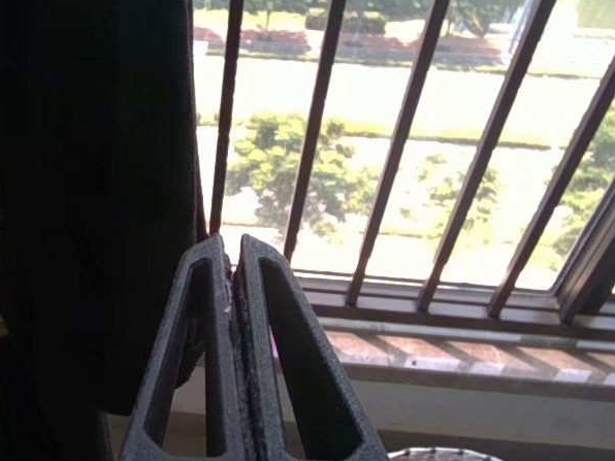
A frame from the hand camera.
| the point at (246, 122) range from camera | 102 cm |
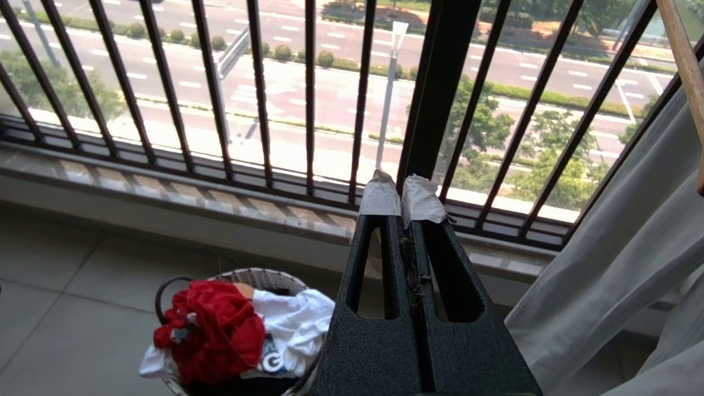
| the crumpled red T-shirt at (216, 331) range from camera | 86 cm |
